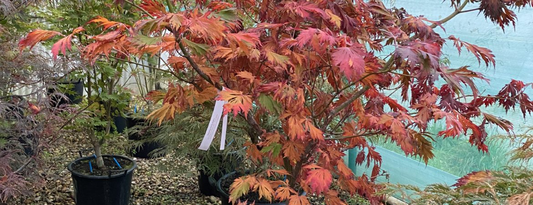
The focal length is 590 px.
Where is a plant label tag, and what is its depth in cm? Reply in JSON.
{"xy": [215, 126], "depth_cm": 216.7}
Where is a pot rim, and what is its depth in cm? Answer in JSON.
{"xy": [102, 177], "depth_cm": 314.1}
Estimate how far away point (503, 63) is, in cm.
295.3
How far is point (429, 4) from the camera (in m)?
3.189
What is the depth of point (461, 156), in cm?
314.7
